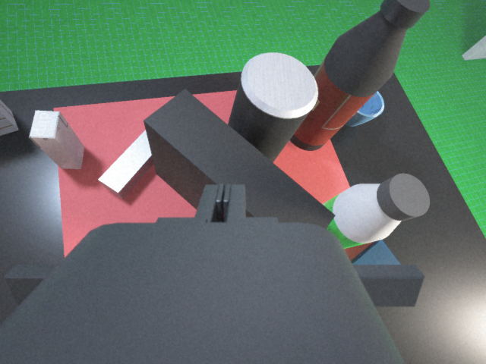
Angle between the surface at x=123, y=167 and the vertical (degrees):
90
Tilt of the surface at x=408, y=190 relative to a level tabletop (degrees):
0
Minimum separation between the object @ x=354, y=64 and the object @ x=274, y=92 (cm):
2.3
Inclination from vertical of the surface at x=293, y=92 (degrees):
90
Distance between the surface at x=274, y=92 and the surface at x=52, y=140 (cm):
18.8
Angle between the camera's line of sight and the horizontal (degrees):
66
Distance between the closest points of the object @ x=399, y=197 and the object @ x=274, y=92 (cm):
6.8
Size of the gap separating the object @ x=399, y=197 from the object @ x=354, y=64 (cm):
8.2
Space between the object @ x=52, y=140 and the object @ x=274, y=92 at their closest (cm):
14.9
